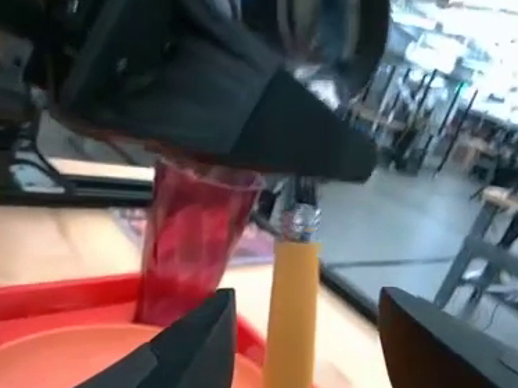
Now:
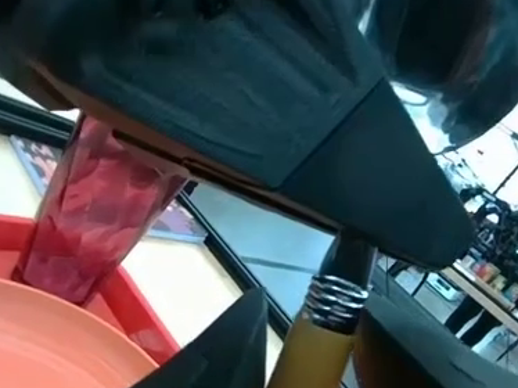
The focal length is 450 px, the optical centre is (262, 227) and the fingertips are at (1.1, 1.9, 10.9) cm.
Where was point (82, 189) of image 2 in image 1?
[169, 236]
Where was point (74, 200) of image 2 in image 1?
[165, 247]
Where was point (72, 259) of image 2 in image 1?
[176, 296]
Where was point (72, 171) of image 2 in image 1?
[159, 219]
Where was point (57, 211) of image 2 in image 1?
[154, 258]
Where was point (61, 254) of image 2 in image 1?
[166, 293]
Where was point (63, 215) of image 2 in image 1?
[159, 260]
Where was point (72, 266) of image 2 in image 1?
[178, 301]
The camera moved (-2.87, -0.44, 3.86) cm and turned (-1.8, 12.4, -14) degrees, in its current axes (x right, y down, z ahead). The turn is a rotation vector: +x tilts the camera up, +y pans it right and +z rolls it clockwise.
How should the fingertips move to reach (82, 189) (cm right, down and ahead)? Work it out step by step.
Same point in image 1: (169, 236)
Lens distortion: small
Corrected for the turn = (169, 236) rotated by (1.8, -12.4, 14) degrees = (64, 185)
Disparity in x = 64 - 82 = -18 px
Pixels from centre = 64 - 262 = -198 px
Depth = (focal length × move right - pixels from centre × move ahead) / disparity = (450 × (-2.87) - (-198) × 3.86) / (-18) = (-1291.5 - (-764.28)) / (-18) = -527.22 / (-18) = 29.3 cm
Right of the camera = (x - centre x) × depth / focal length = (82 - 262) × 29.3 / 450 = -11.7 cm
Down from the camera = (y - centre y) × depth / focal length = (189 - 227) × 29.3 / 450 = -2.5 cm
Offset = (right, down, depth) - fingertips = (-11.7, -2.5, 29.3) - (1.1, 1.9, 10.9) = (-12.8, -4.4, 18.4) cm
Between the fingers? no
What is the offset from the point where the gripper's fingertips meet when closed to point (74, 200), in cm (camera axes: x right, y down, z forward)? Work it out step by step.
Same point in image 1: (165, 247)
Lens distortion: small, but there's too little parallax to triangulate reliably
Depth ≈ 28.8 cm
Right of the camera = (x - centre x) × depth / focal length = (74 - 262) × 28.8 / 450 = -12.0 cm
Down from the camera = (y - centre y) × depth / focal length = (200 - 227) × 28.8 / 450 = -1.7 cm
Offset = (right, down, depth) - fingertips = (-12.0, -1.7, 28.8) - (1.1, 1.9, 10.9) = (-13.1, -3.6, 17.9) cm
Between the fingers? no
